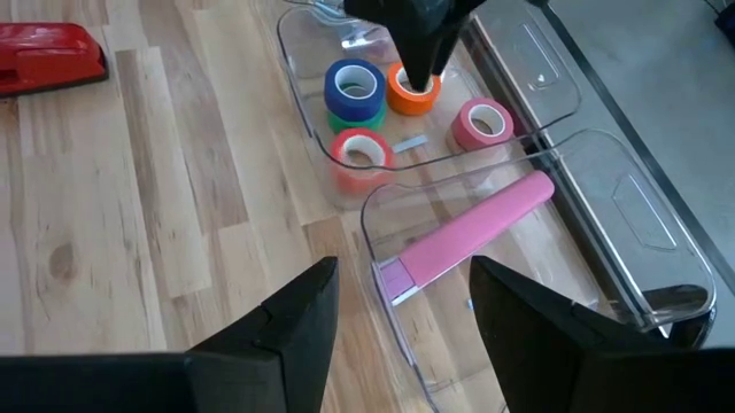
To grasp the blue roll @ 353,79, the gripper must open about 6.1 centimeters.
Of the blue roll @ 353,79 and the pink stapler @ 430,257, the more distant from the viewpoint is the blue roll.
